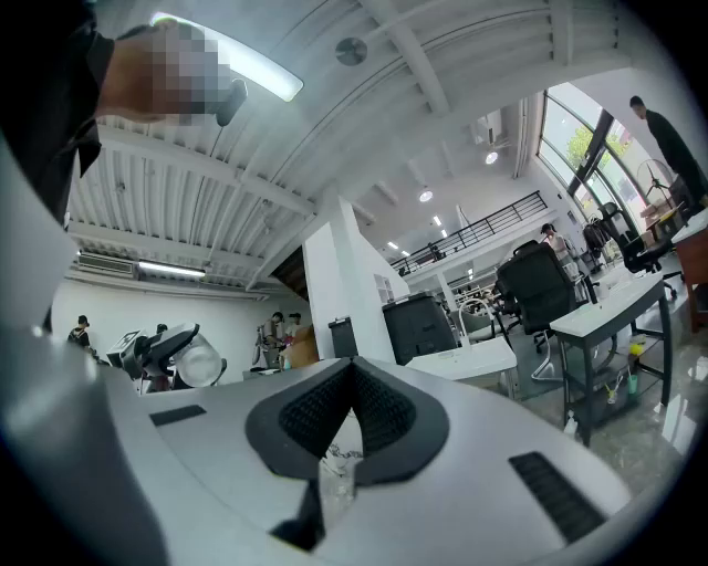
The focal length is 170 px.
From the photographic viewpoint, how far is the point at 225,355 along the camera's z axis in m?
3.076

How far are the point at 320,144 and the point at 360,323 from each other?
172.7 centimetres

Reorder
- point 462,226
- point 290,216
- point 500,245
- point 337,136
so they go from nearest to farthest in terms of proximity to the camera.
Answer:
point 337,136 < point 290,216 < point 500,245 < point 462,226

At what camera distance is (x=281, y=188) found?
5.667ft

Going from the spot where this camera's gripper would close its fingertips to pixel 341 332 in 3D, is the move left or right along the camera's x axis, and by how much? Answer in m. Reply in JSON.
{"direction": "left", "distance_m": 0.136}

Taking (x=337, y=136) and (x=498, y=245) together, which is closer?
(x=337, y=136)

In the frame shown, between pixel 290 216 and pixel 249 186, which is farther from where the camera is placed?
pixel 290 216

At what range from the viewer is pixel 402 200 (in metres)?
6.466

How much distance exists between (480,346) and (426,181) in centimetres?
643.8

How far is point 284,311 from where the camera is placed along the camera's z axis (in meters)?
4.273

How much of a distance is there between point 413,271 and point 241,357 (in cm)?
640.7

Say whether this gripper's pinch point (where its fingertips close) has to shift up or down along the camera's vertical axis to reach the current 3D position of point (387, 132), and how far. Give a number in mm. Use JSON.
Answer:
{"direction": "up", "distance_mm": 1518}

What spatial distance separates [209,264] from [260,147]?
6.955 feet

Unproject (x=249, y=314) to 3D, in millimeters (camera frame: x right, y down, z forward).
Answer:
(-2689, 879, 3843)

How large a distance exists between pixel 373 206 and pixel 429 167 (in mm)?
2611

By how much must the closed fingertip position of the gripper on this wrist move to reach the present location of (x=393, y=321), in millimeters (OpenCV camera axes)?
(364, 323, 1383)

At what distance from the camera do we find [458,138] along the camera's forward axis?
374.8 cm

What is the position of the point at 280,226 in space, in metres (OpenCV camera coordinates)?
(-1.112, -0.818, 2.335)

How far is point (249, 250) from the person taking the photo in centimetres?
266.6

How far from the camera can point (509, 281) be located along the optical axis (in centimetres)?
101.0

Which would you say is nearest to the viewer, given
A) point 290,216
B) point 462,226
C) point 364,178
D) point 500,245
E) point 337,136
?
point 337,136

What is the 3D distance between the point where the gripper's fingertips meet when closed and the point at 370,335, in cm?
127.8

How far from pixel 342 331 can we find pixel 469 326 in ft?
4.341

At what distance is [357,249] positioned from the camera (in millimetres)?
1615

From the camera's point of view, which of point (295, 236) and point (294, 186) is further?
point (295, 236)

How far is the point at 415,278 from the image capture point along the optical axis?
21.186ft

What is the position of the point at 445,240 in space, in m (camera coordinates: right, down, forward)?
(3.603, -1.583, 6.066)
